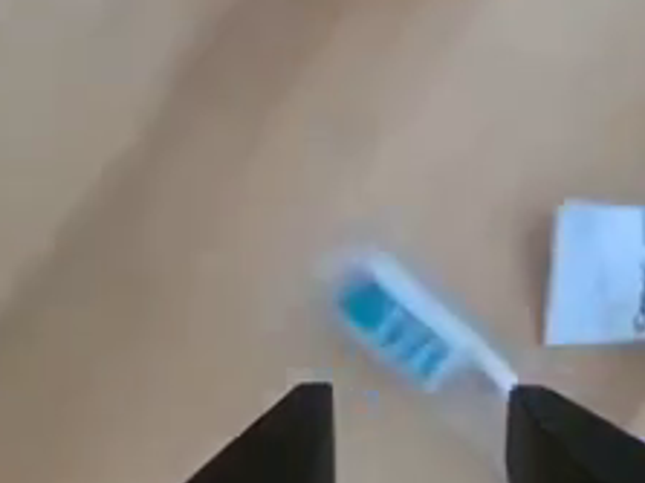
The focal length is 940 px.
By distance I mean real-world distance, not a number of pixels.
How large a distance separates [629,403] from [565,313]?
3.0 cm

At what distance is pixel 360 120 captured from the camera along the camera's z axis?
0.731 ft

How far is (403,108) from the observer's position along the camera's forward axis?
225 mm

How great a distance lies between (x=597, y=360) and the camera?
231mm

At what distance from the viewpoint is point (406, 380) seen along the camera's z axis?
222 mm

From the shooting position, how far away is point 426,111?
0.23 metres

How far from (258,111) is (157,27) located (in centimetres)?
3.0

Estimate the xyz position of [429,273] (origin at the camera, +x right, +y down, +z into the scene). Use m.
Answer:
(0.026, 0.008, 0.224)

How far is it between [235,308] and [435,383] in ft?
0.17

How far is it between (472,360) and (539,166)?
5.2 centimetres

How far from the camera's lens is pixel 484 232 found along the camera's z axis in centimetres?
22.7

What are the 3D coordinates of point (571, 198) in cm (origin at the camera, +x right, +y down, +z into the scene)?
(6.2, -1.1, 23.1)

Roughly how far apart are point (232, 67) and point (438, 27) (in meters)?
0.05

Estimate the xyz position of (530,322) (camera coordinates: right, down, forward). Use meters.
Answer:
(0.051, 0.020, 0.228)

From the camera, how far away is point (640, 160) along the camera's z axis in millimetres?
235

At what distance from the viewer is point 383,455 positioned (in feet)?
0.72

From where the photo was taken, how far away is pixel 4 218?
208mm

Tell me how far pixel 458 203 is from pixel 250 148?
52 mm
